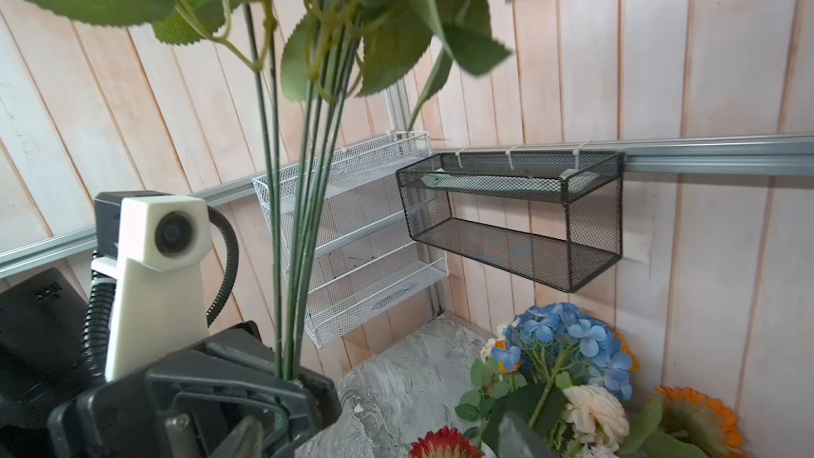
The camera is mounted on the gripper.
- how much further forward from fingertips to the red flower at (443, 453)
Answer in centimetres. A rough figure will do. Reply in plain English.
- That'd be 23 cm.
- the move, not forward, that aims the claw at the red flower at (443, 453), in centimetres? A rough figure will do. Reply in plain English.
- 9 cm right and 36 cm down, roughly.
